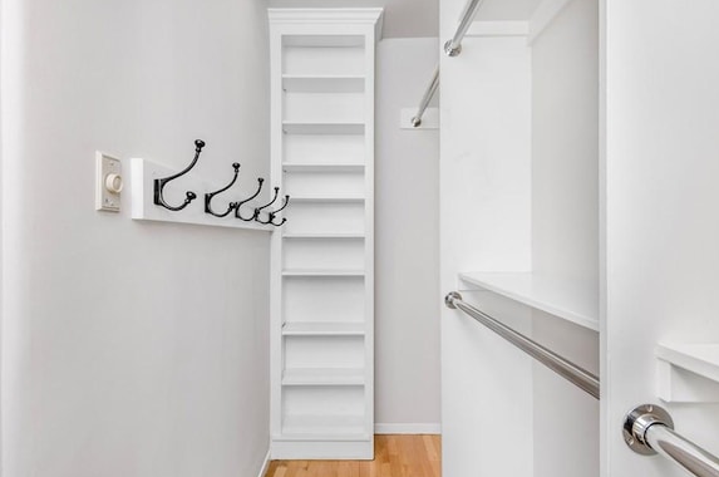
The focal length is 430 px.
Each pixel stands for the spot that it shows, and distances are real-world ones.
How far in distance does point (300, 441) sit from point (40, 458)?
1773mm

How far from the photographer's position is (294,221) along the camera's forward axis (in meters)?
2.46

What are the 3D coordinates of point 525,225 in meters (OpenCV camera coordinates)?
(0.48, -0.04, 1.26)

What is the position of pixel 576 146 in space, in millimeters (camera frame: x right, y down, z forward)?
(508, -216, 1022)

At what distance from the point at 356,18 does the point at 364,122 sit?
1.74 ft

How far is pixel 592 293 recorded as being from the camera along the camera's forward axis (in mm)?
900

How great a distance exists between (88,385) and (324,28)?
6.78ft

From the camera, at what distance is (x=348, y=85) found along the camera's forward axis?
2.39 meters

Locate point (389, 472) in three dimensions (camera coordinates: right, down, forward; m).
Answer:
(0.15, 1.16, 2.12)

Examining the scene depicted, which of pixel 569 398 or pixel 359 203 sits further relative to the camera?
pixel 359 203

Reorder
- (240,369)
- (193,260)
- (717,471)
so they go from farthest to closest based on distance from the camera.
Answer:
1. (240,369)
2. (193,260)
3. (717,471)

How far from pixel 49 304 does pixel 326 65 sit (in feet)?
7.03

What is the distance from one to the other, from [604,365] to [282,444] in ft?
6.74

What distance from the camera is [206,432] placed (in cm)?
131

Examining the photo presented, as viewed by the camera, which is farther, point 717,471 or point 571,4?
point 571,4

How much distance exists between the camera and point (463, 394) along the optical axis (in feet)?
4.13

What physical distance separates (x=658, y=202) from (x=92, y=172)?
86cm

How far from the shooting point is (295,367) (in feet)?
8.00

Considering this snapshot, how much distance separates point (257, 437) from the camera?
1.96m

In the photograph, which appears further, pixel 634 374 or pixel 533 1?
pixel 533 1

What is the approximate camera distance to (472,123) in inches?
49.5

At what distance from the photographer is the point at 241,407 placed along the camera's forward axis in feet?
5.55

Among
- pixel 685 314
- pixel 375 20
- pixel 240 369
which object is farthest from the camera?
pixel 375 20
